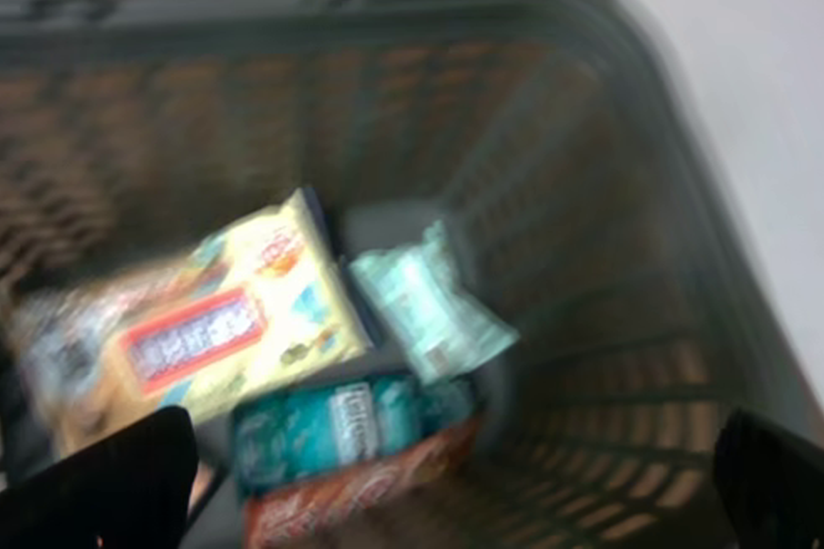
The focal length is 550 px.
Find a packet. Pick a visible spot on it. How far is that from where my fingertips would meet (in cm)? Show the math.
Where the fingertips would meet: pixel (446, 441), depth ≈ 9.5 cm
Packet: pixel (198, 330), depth ≈ 37.2 cm
Ahead = object depth - fingertip depth = 37.2 - 9.5 = 27.7 cm
Right of the fingertips ≈ -17.3 cm
Down from the fingertips ≈ 2.2 cm
Distance = sqrt(ahead^2 + right^2 + down^2) = sqrt(27.7^2 + (-17.3)^2 + 2.2^2) = 32.7 cm
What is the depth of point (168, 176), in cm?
33.5
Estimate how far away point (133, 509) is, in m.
0.08
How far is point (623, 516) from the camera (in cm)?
30.1
